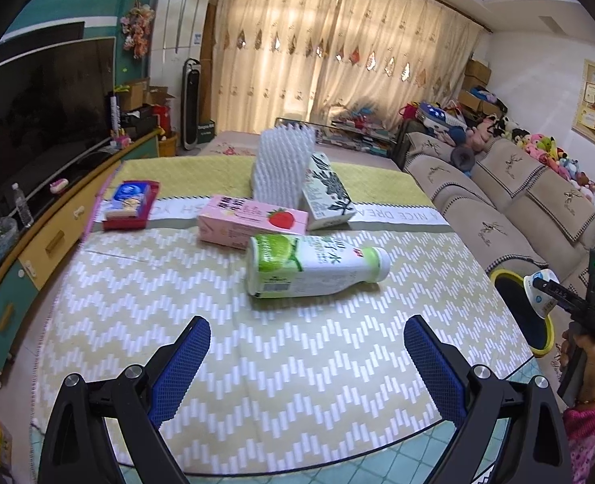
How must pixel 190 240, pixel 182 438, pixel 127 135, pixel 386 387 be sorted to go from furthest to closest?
pixel 127 135 → pixel 190 240 → pixel 386 387 → pixel 182 438

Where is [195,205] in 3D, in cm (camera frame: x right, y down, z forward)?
(-14.6, -5.3, 33.5)

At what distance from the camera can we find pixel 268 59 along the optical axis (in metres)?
2.123

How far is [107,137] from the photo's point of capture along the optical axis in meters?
1.334

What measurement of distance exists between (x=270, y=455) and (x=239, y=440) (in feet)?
0.084

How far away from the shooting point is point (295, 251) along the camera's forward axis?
0.220 meters

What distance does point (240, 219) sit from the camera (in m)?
0.267

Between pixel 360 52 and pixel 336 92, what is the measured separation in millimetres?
569

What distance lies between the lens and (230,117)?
8.251 feet

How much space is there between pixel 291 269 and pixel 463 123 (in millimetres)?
2777

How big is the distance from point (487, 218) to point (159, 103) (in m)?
2.616

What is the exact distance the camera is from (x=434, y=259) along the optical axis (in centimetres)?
33.5

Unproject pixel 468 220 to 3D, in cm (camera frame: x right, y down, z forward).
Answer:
(96.1, -13.3, 115.3)

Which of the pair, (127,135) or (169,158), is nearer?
(169,158)

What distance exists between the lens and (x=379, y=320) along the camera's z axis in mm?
239

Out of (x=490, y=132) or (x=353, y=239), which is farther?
(x=490, y=132)

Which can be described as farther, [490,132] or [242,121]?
[242,121]

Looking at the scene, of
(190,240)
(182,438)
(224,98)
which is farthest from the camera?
(224,98)

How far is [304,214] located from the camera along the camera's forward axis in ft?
0.957

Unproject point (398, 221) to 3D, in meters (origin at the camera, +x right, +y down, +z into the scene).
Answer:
(0.170, -0.036, 0.395)

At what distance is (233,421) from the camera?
5.75 inches

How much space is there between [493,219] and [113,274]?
5.236 feet

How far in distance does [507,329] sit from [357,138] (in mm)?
2495
